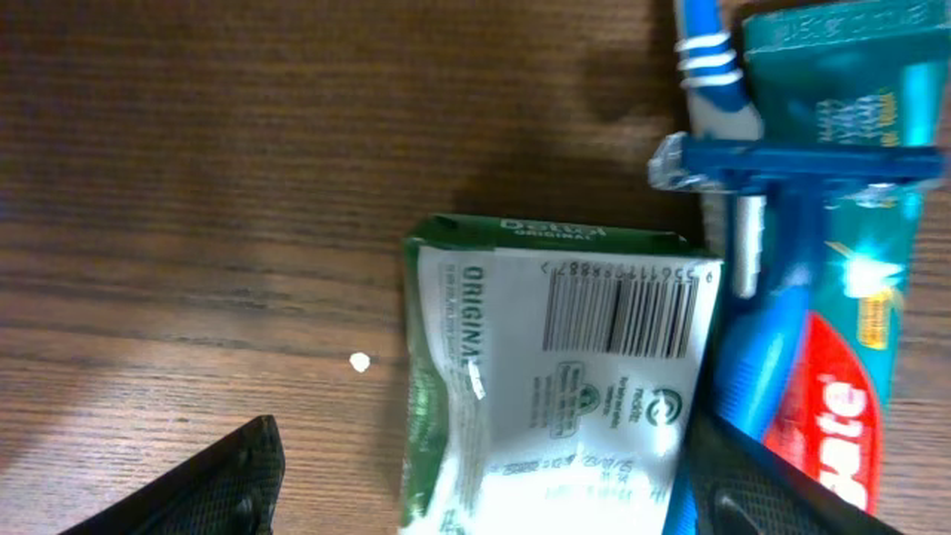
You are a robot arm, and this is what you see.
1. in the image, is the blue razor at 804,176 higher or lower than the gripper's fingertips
higher
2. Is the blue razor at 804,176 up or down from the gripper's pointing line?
up
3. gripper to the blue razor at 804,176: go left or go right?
right
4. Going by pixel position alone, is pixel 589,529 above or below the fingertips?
below
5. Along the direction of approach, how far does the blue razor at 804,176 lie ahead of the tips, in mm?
6 millimetres
